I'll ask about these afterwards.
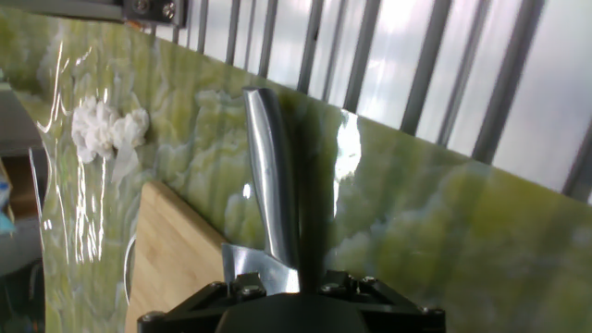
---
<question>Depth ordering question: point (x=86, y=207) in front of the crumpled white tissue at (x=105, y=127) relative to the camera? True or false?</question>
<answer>False</answer>
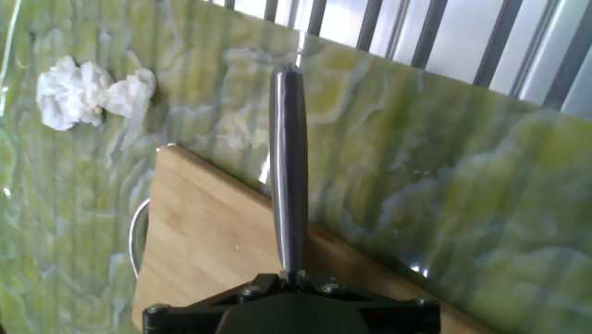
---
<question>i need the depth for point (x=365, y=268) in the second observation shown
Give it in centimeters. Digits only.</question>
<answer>32</answer>
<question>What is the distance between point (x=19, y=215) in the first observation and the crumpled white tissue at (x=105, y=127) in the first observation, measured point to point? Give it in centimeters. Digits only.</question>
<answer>179</answer>
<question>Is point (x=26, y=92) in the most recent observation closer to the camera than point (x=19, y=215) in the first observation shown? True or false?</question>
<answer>True</answer>
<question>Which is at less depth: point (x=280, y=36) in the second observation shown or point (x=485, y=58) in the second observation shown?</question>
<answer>point (x=485, y=58) in the second observation shown</answer>
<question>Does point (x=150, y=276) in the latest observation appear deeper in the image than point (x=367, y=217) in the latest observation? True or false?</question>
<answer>True</answer>
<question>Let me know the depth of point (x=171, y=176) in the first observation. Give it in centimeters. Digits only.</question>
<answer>40</answer>
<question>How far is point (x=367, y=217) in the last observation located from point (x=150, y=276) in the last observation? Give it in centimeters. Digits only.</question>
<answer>26</answer>
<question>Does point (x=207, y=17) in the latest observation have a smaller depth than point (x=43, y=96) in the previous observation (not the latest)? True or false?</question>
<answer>True</answer>
